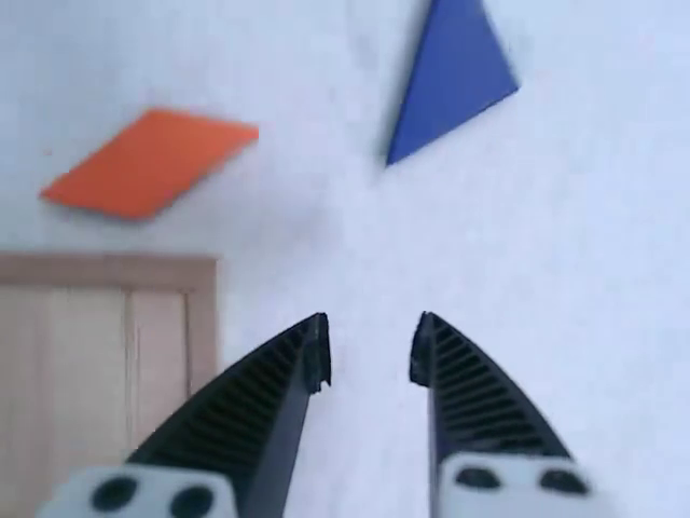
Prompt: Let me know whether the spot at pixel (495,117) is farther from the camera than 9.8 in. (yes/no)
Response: No

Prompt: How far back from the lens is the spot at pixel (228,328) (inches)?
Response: 7.2 in

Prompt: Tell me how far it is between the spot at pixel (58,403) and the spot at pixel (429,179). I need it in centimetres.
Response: 16.4 cm

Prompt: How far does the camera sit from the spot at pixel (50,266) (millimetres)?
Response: 175 mm

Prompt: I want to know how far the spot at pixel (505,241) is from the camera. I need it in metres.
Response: 0.177 m

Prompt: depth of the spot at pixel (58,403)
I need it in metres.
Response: 0.188 m

